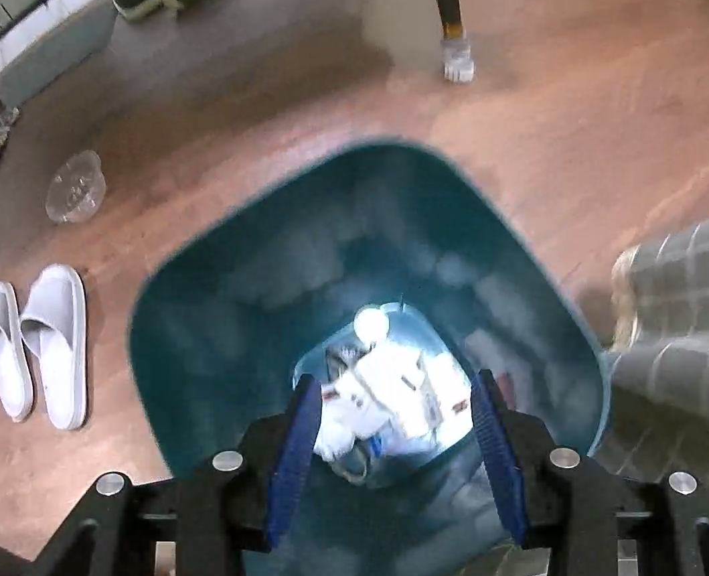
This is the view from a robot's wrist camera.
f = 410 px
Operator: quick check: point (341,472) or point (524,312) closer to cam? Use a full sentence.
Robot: Comparing point (341,472) and point (524,312), the smaller distance from the camera belongs to point (524,312).
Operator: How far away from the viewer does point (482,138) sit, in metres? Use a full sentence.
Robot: From where the picture was taken, point (482,138) is about 0.557 m away.
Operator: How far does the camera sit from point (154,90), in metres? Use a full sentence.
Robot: From the lens, point (154,90) is about 0.699 m away.
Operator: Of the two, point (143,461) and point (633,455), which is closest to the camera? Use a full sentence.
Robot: Between point (143,461) and point (633,455), the lens is nearest to point (633,455).
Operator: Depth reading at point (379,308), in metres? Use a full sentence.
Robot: The distance between the lens and point (379,308) is 0.482 m.
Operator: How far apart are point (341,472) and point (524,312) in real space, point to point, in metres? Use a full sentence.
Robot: The distance of point (341,472) from point (524,312) is about 0.291 m.
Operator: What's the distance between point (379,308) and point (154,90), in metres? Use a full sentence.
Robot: The direct distance between point (379,308) and point (154,90) works out to 0.651 m.
